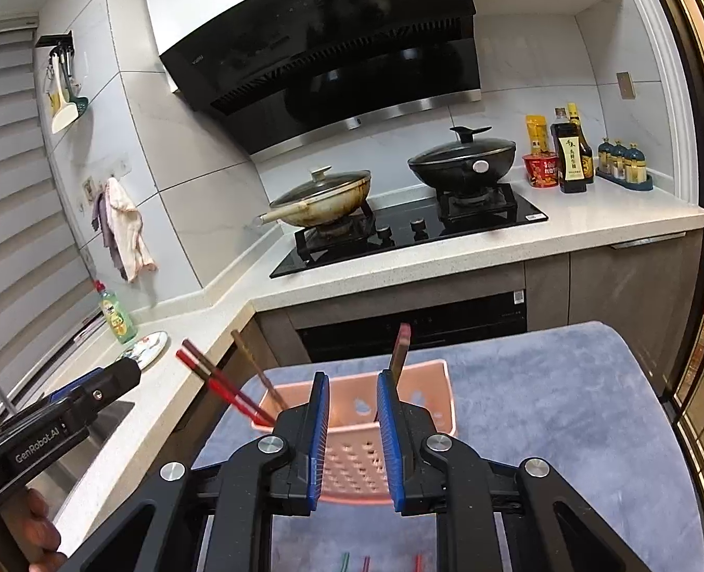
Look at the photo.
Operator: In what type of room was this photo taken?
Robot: A kitchen
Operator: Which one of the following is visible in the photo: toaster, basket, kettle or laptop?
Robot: Basket
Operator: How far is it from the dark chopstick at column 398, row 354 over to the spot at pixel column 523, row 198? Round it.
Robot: about 33 inches
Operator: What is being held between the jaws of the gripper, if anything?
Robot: Nothing
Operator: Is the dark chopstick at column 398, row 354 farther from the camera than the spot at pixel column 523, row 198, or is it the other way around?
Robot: the spot at pixel column 523, row 198
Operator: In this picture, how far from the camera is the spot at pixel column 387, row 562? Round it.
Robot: about 9 inches
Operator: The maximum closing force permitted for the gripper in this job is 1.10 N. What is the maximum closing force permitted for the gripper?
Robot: 1.10 N
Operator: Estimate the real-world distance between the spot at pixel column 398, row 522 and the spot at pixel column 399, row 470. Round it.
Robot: about 11 inches
